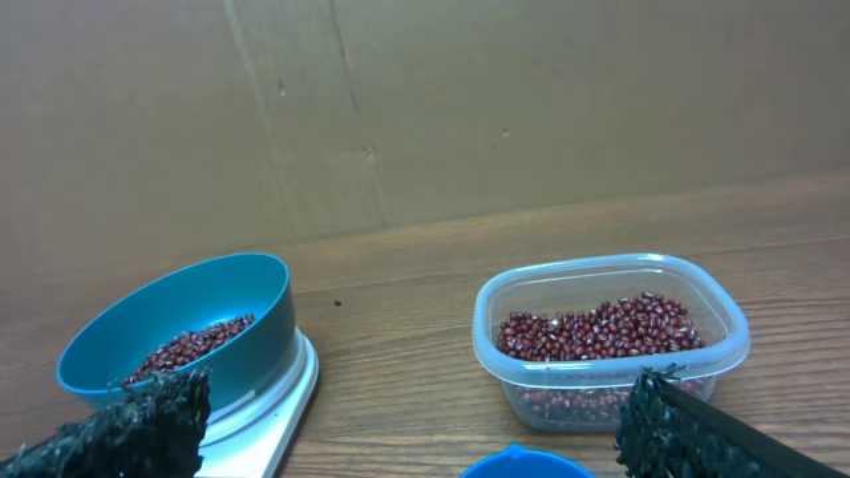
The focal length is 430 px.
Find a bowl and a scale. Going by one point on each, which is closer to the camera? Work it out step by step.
Bowl: pixel (567, 396), depth ≈ 25.1 cm
Scale: pixel (253, 429), depth ≈ 31.0 cm
Depths: 25.1 < 31.0
Closer: bowl
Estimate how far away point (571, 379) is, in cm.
23.7
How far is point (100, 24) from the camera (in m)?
0.57
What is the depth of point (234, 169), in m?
0.64
